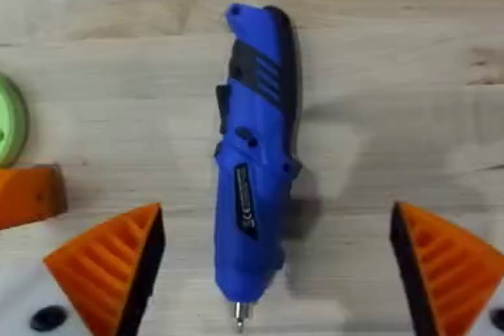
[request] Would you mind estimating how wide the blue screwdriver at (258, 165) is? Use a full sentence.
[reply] Side to side, the width of the blue screwdriver at (258, 165) is about 2.2 inches.
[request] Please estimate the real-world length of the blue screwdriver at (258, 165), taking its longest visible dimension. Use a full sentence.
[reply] The maximum extent of the blue screwdriver at (258, 165) is roughly 7.7 inches.
